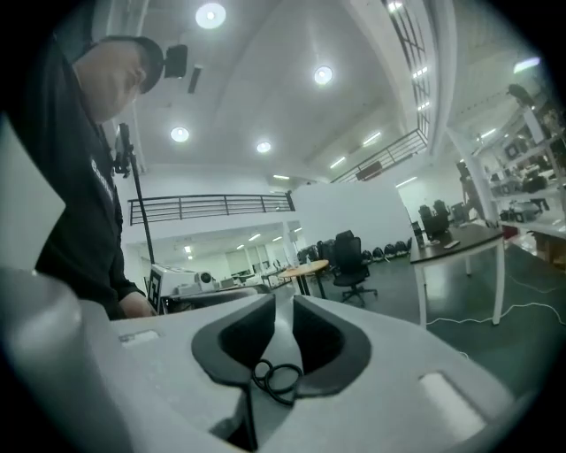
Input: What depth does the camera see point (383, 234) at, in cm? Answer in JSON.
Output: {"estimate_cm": 292}
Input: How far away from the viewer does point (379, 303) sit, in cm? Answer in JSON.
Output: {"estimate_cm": 131}
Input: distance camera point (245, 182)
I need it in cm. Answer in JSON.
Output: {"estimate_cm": 318}
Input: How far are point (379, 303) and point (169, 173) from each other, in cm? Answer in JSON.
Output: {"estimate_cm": 424}
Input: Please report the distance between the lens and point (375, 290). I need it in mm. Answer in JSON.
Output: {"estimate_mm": 1630}
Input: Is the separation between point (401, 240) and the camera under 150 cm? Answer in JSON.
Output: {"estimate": false}
